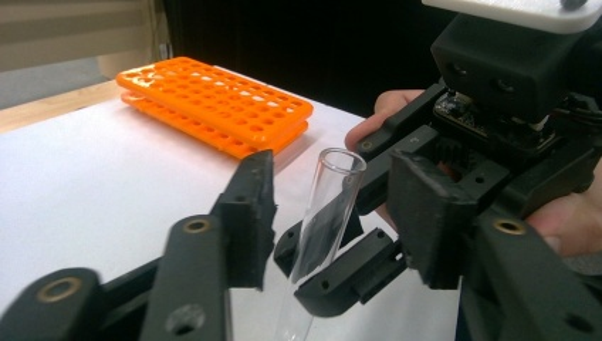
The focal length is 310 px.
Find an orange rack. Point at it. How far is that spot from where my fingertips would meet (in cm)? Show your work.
Where the fingertips would meet: pixel (329, 188), depth ~ 11.2 cm
Orange rack: pixel (243, 117), depth ~ 35.6 cm
Ahead = object depth - fingertip depth = 35.6 - 11.2 = 24.4 cm
Right of the fingertips ~ -7.6 cm
Down from the fingertips ~ -6.7 cm
Total distance = sqrt(ahead**2 + right**2 + down**2) = sqrt(24.4**2 + (-7.6)**2 + (-6.7)**2) = 26.4 cm
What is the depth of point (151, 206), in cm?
29.0
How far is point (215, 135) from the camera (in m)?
0.369
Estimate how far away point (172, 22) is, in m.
1.316
